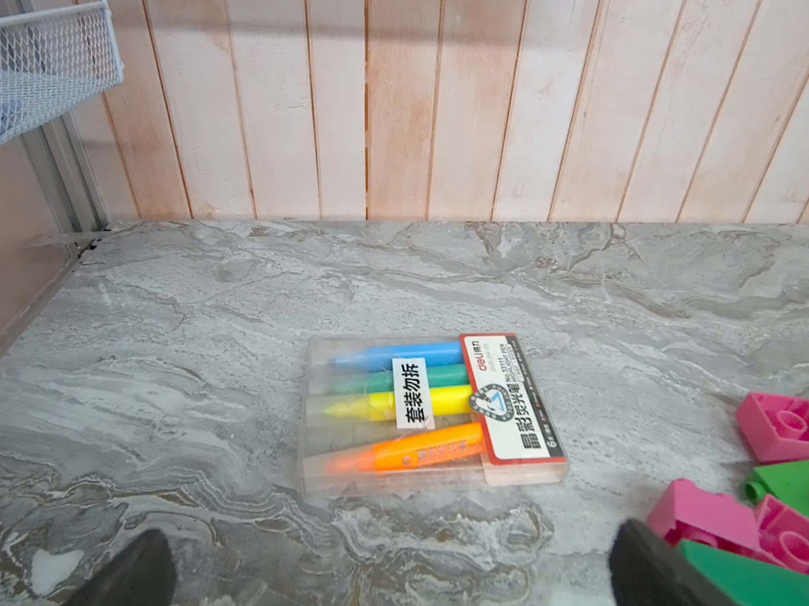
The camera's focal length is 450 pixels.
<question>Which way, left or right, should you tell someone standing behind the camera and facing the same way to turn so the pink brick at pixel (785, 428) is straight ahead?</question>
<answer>right</answer>
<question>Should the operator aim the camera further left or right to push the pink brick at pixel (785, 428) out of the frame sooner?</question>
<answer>left</answer>
